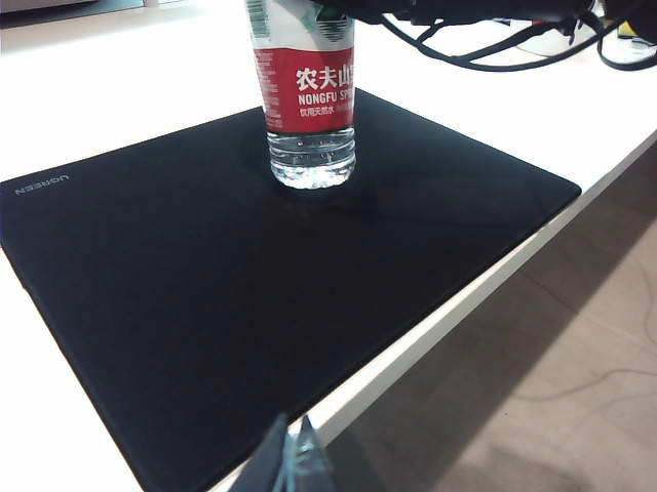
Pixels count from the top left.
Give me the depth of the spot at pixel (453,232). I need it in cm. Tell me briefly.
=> The z-distance from the camera to the spot at pixel (453,232) is 32.4 cm.
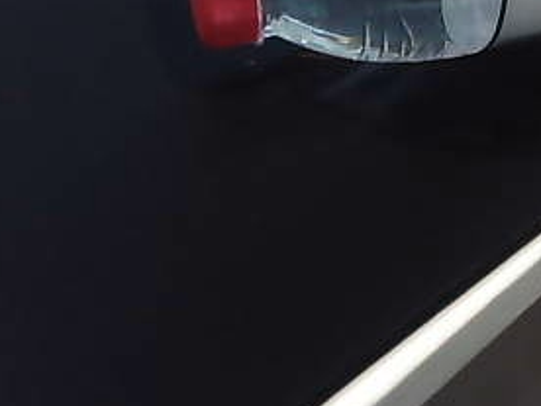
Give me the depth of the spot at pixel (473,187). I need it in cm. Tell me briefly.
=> The z-distance from the camera to the spot at pixel (473,187) is 28.2 cm.
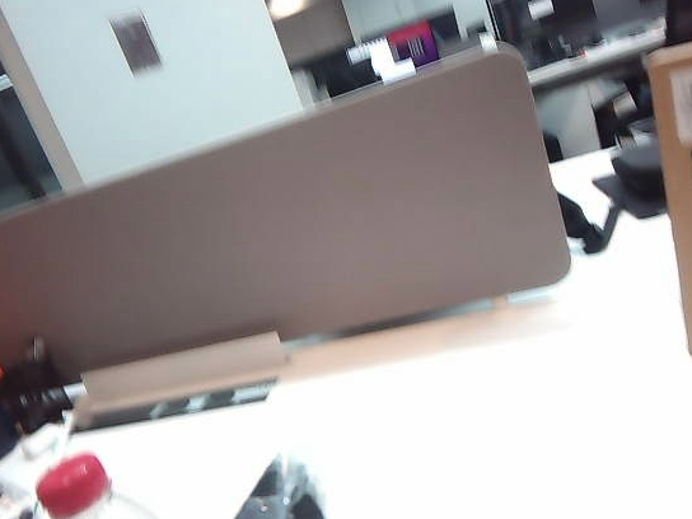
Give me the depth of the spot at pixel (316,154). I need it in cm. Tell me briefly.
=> The z-distance from the camera to the spot at pixel (316,154) is 74.7 cm.
